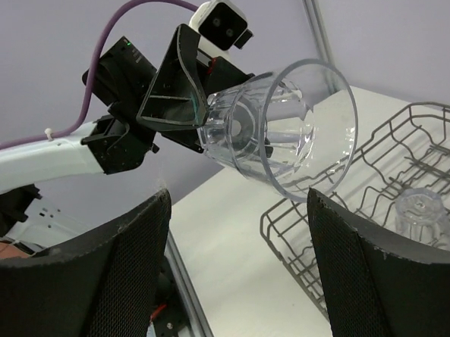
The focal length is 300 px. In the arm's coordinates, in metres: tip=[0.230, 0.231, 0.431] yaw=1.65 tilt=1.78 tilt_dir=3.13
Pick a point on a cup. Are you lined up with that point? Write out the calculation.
Cup: pixel (282, 129)
Where the gripper would land, going straight down: below the picture
Offset right in the picture ~ 0.028 m
Offset up in the picture ~ 0.067 m
Picture right, in the arm's axes = (cos(yaw), sin(yaw)) = (cos(1.65), sin(1.65)) = (-0.079, 0.997)
Picture up, in the arm's axes = (-sin(yaw), cos(yaw)) = (-0.997, -0.079)
Move = offset right * picture right + offset up * picture up = 0.028 * (-0.079, 0.997) + 0.067 * (-0.997, -0.079) = (-0.069, 0.023) m
Goal = tip + move = (0.230, 0.231) + (-0.069, 0.023) = (0.161, 0.254) m
Length of the move = sqrt((-0.069)**2 + 0.023**2) = 0.073 m
Lined up (within 0.02 m)? 0.073 >= 0.02, so no
